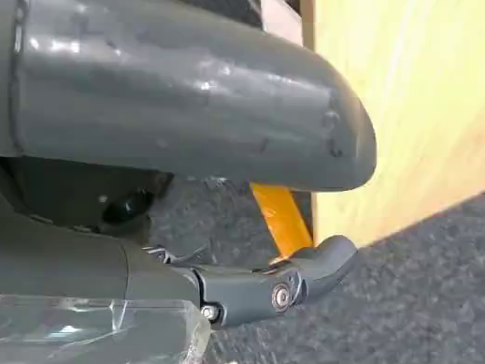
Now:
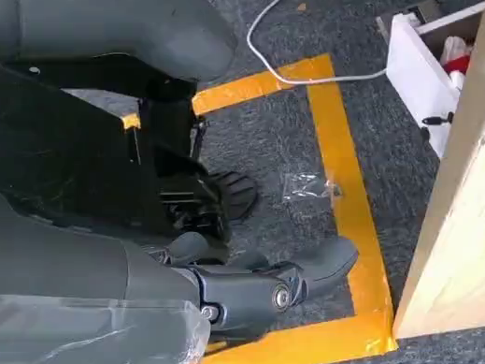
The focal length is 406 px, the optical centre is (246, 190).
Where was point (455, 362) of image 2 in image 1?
[371, 271]
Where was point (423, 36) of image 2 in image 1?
[287, 1]
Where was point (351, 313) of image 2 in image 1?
[277, 254]
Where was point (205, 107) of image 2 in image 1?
hidden
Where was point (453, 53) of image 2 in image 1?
hidden
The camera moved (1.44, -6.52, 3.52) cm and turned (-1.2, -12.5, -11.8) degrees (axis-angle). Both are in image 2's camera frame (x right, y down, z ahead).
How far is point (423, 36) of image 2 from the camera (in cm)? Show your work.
Match in image 1: (287, 1)
Lens distortion: small
Without the rotation = (287, 1) rotated by (1.2, 12.5, 11.8) degrees = (423, 2)
Disparity in y = 2 - 36 = -34 px
Pixels from centre = 2 - 190 = -188 px
Depth = (focal length * move down - pixels from centre * move ahead) / disparity = (406 * (-6.52) - (-188) * 3.52) / (-34) = (-2647.12 - (-661.76)) / (-34) = -1985.36 / (-34) = 58.4 cm
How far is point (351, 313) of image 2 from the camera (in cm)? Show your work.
Match in image 1: (277, 254)
Lens distortion: small
Without the rotation = (277, 254) rotated by (1.2, 12.5, 11.8) degrees = (355, 262)
Disparity in y = 262 - 313 = -51 px
Pixels from centre = 262 - 190 = 72 px
Depth = (focal length * move down - pixels from centre * move ahead) / disparity = (406 * (-6.52) - 72 * 3.52) / (-51) = (-2647.12 - 253.44) / (-51) = -2900.56 / (-51) = 56.9 cm
